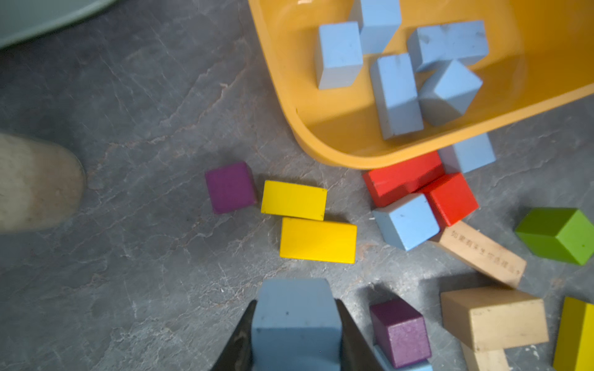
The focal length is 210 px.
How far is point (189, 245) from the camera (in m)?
0.168
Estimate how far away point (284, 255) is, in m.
0.159
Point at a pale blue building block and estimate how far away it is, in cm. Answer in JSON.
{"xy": [339, 54], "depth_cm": 15.1}
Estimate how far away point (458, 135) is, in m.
0.117
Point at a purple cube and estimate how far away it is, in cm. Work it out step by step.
Location: (230, 182)
Opposite edges: (209, 194), (253, 182)
Apparent span = sqrt((253 - 209)^2 + (194 - 182)^2) = 46 px
Actual span: about 3.1 cm
Depth = focal length * actual span / apparent span = 210 * 3.1 / 46 = 14.2 cm
